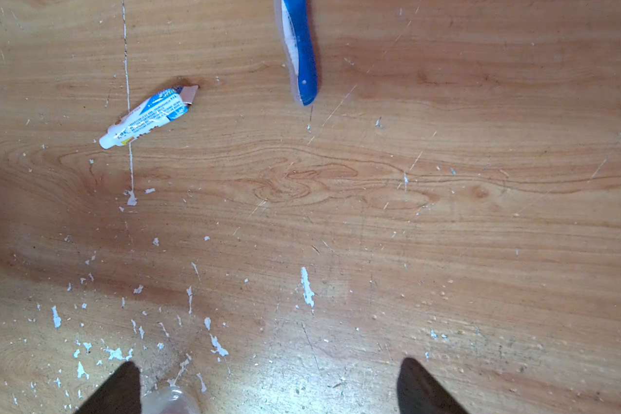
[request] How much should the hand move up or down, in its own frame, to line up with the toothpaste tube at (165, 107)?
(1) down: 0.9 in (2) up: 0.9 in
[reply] 2
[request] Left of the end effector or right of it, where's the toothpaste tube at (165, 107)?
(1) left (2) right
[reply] 1
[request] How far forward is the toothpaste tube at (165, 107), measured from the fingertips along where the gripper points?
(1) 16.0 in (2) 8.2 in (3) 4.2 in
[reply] 2
